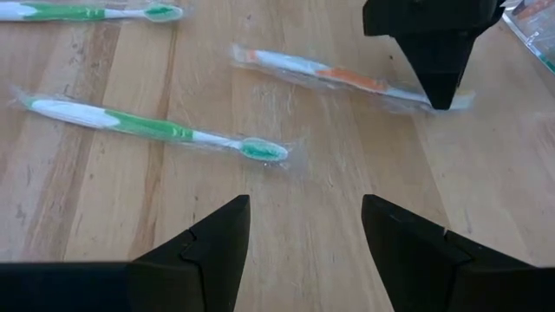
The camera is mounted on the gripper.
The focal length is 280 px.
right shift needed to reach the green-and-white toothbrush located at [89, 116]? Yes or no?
No.
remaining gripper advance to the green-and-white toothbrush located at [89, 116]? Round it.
I'd say 0.09 m.
